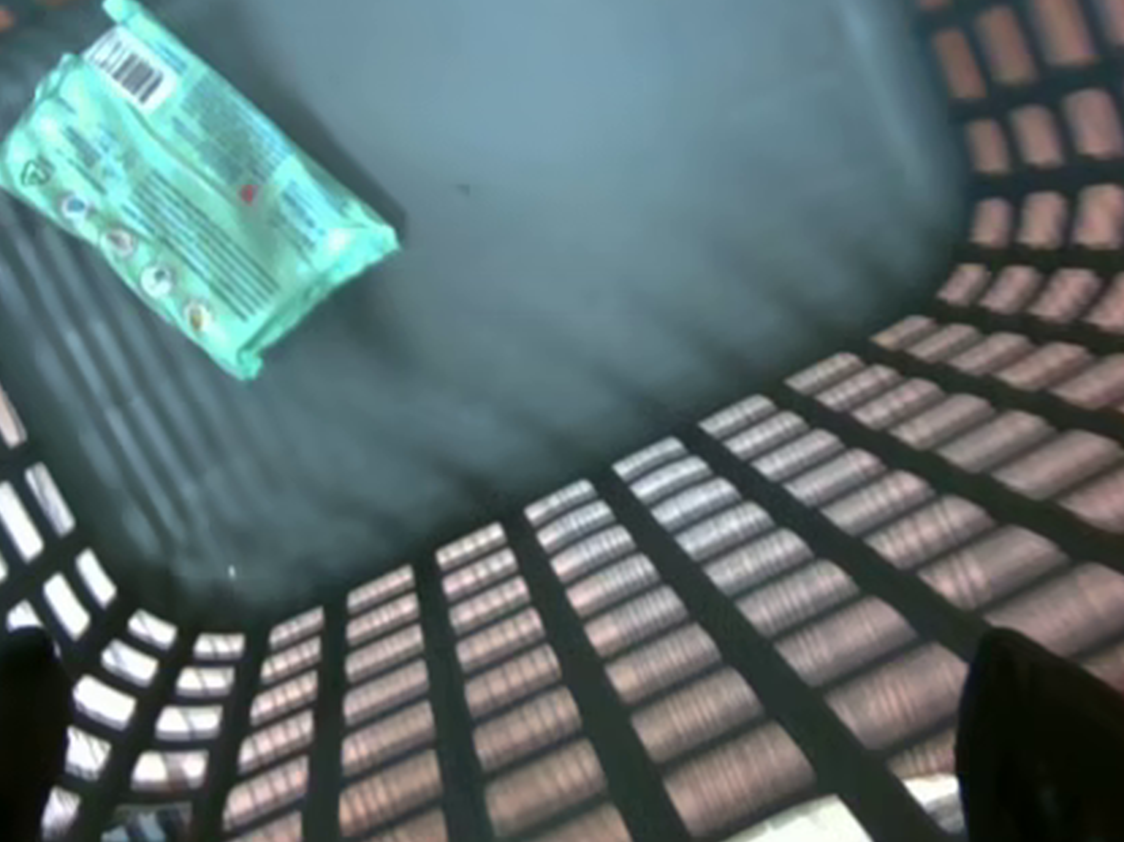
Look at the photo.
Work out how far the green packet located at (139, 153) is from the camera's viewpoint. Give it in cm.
30.2
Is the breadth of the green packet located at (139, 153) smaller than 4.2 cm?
No
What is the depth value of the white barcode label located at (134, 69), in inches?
11.8
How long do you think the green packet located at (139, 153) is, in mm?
121
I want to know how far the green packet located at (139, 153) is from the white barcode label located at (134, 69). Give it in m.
0.028
